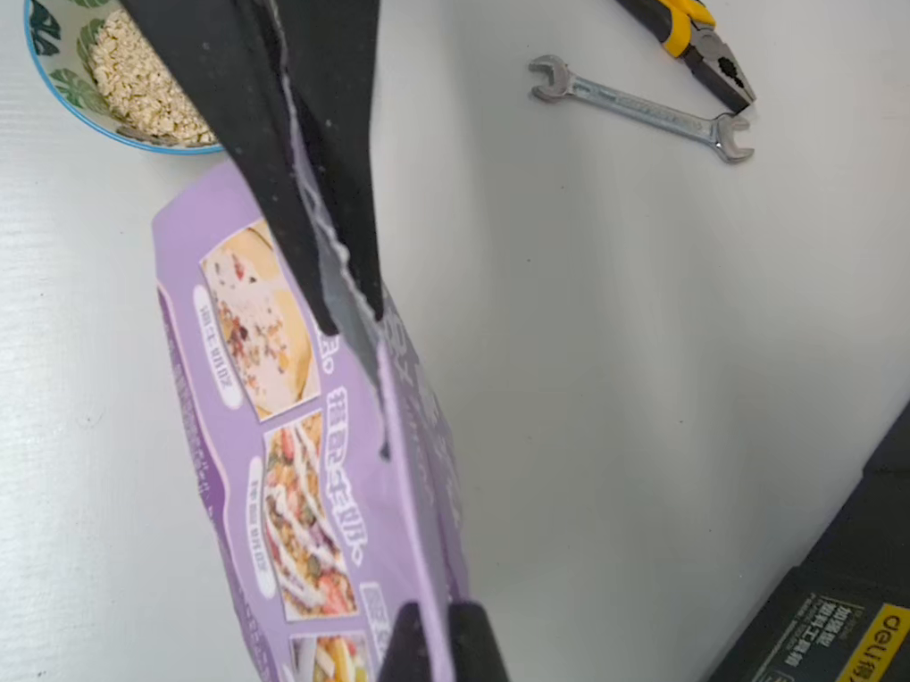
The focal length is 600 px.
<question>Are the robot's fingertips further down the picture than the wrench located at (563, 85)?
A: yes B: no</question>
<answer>A</answer>
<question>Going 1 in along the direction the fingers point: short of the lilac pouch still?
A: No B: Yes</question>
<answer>B</answer>
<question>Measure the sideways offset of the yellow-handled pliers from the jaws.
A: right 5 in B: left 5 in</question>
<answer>A</answer>
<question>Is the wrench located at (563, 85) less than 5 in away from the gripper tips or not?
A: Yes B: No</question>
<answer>B</answer>
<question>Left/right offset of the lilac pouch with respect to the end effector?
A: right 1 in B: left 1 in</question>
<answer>B</answer>
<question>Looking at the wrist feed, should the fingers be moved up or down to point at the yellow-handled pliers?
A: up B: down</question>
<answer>A</answer>
